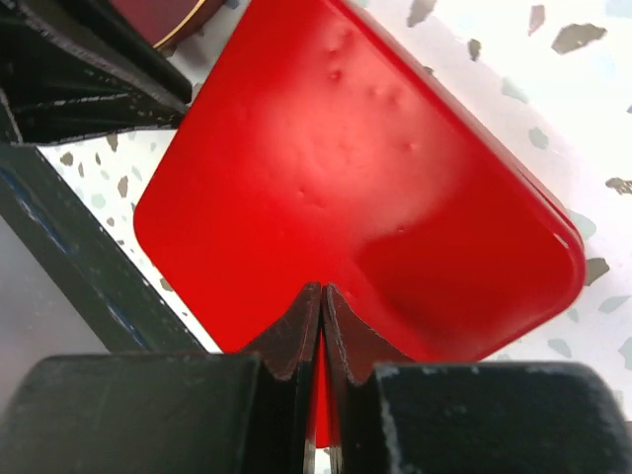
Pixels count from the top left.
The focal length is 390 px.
- the dark red plate at <163, 15> to the red box at <335, 197> depth separation: 9 centimetres
- the speckled tabletop at <553, 78> camera distance: 18 centimetres
- camera depth of the point at <179, 324>: 35 centimetres
- the red box at <335, 197> → the dark red plate at <163, 15> length: 20 centimetres
- estimated 3D distance, the point at <241, 161> to the speckled tabletop at <553, 78>: 15 centimetres
- the point at <277, 256> vs the point at <486, 170> nearer: the point at <486, 170>
- which farther the point at <168, 288> or the point at <241, 161>: the point at <168, 288>
